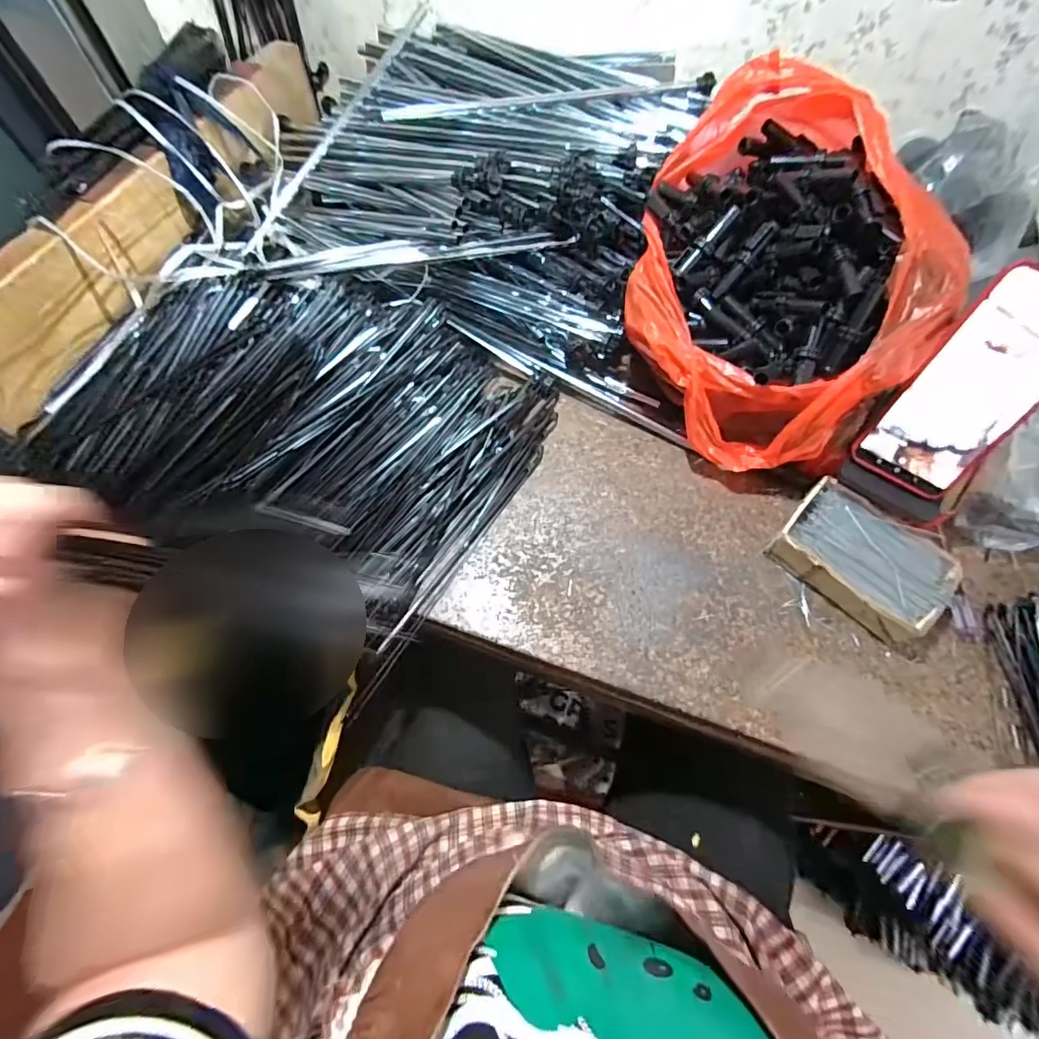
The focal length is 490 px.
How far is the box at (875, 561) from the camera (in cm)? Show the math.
Edges: (796, 508), (942, 617)
Actual size ≈ 15.6 cm
Size in the image = √((942 − 796)² + (617 − 508)²) = 182 px
Distance from the camera = focal length × actual size / size in the image = 490 × 15.6 / 182 = 42.0 cm
